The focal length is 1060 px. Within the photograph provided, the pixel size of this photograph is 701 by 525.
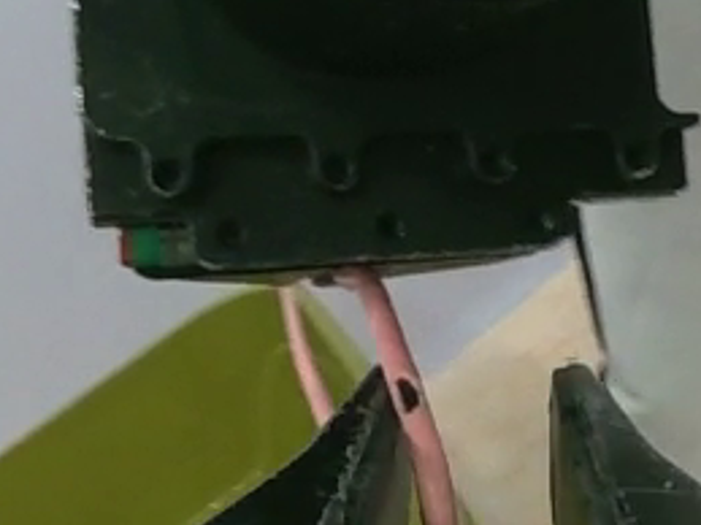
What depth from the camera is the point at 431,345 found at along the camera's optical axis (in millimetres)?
809

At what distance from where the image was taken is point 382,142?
13.0cm

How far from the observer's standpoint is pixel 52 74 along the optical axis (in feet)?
2.272

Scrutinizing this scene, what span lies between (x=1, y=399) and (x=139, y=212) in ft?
2.110

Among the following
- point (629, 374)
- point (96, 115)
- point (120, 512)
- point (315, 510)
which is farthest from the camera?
point (120, 512)

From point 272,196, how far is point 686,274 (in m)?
0.286

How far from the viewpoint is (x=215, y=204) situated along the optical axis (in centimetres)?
12.7

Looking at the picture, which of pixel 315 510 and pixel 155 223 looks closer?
pixel 315 510

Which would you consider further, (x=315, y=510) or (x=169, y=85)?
(x=169, y=85)

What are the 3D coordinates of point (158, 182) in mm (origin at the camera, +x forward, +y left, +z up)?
(125, 22, 9)

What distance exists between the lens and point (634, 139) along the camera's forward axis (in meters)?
0.134

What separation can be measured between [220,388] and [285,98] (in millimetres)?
541

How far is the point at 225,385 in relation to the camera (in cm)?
65.4

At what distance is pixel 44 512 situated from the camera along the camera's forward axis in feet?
2.129

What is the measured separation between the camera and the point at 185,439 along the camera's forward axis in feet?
2.166

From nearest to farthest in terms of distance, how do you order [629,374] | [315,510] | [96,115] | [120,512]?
[315,510] → [96,115] → [629,374] → [120,512]

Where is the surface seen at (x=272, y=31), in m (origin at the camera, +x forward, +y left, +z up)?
(0.118, 0.008, 0.026)

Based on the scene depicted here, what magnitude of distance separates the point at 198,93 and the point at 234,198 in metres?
0.013

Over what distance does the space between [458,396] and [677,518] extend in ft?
2.184

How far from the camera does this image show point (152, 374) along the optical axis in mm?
645

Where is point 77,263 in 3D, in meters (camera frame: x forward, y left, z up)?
(0.724, 0.178, -0.001)

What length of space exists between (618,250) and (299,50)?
11.07 inches

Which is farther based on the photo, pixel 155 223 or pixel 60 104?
pixel 60 104
